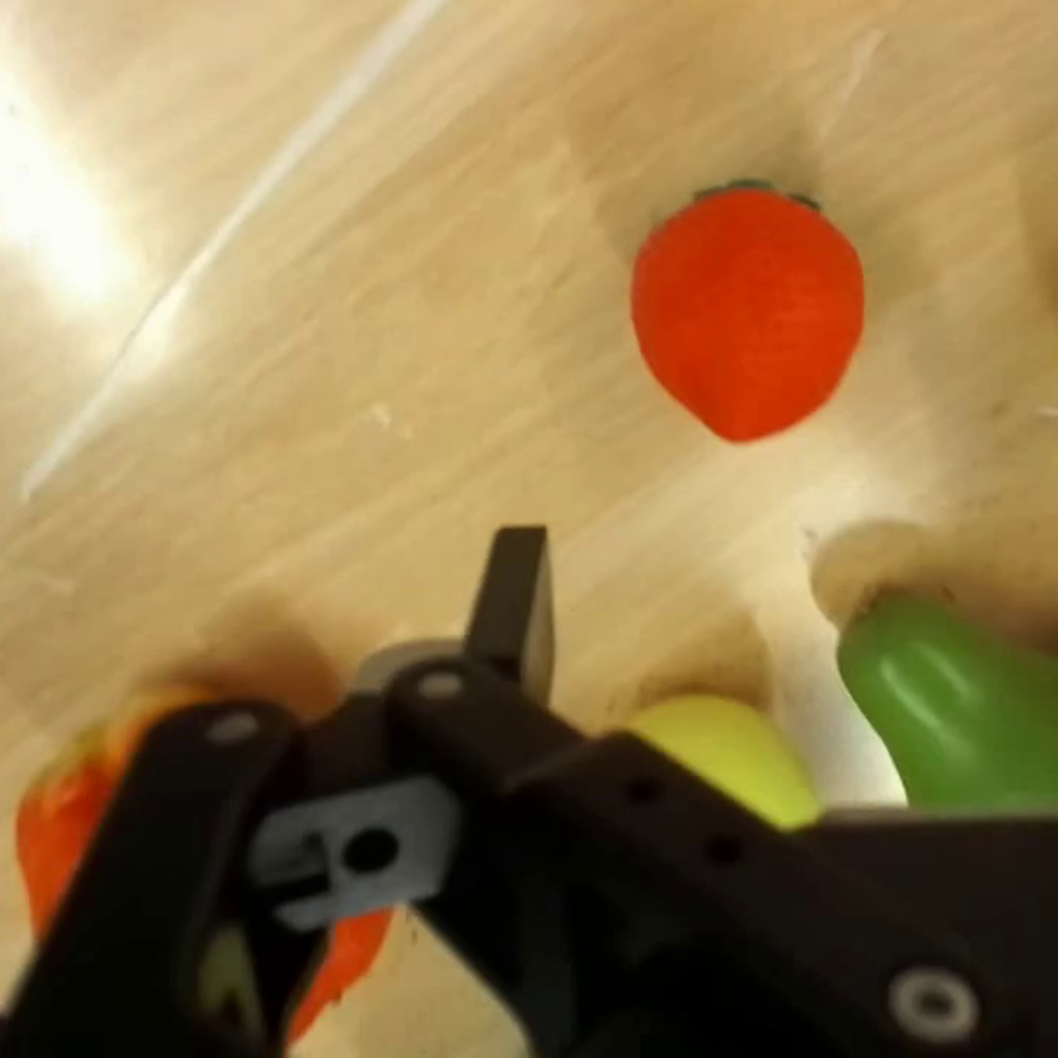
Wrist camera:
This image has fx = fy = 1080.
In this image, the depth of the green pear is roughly 9.4 in.
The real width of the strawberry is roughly 1.7 in.
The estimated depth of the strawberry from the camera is 7.3 in.
